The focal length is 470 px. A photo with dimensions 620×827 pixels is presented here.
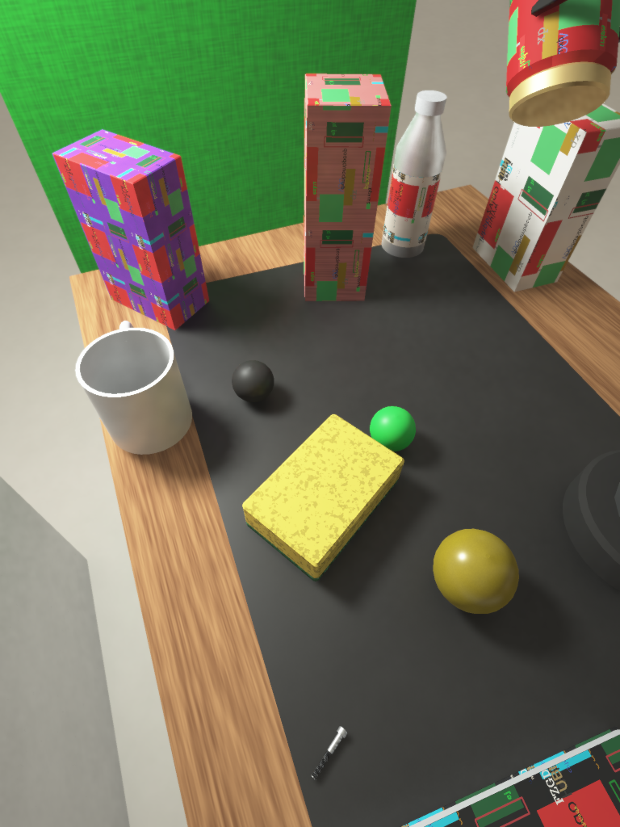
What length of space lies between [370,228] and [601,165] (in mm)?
230

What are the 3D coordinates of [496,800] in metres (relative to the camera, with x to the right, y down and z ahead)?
(0.100, 0.207, 0.249)

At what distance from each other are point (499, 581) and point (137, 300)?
43.9 centimetres

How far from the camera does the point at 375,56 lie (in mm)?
749

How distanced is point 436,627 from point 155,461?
0.264 meters

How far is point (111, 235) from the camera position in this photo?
17.63 inches

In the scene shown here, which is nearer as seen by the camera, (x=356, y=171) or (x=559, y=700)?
(x=559, y=700)

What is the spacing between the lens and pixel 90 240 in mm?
473

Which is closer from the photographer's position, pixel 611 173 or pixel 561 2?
pixel 561 2

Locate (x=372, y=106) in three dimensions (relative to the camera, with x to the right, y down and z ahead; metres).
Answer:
(0.051, -0.252, 0.382)

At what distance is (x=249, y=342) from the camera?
1.639 feet

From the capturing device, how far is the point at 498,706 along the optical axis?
11.92 inches

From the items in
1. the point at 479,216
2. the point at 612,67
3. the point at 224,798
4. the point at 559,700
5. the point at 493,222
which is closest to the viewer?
the point at 224,798

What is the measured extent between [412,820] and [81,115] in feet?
2.762

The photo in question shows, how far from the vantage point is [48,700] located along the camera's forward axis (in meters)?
0.685

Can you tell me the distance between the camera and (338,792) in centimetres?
27.5

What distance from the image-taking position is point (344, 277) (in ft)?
1.693

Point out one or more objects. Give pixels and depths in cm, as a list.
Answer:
- box (341, 181): 43.1 cm
- bottle (416, 178): 51.6 cm
